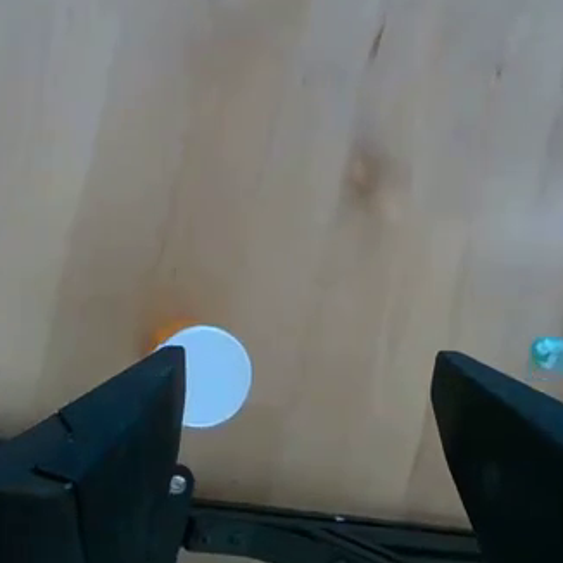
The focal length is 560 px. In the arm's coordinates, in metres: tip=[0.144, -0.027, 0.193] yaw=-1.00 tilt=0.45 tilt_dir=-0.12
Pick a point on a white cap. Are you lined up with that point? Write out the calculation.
White cap: at (206, 375)
Going straight down, the gripper lands at: (169, 312)
Offset right in the image: about 0.008 m
Offset up in the image: about -0.024 m
Image right, in the arm's axes = (cos(yaw), sin(yaw)) = (cos(-1.00), sin(-1.00)) = (0.540, -0.841)
Image up, in the arm's axes = (-sin(yaw), cos(yaw)) = (0.841, 0.540)
Move = offset right * image right + offset up * image up = 0.008 * (0.540, -0.841) + (-0.024) * (0.841, 0.540) = (-0.016, -0.020) m
New position = tip + move = (0.144, -0.027) + (-0.016, -0.020) = (0.128, -0.047) m
Distance to move = sqrt((-0.016)^2 + (-0.020)^2) = 0.026 m
Lined up (within 0.02 m)? 0.026 >= 0.02, so no
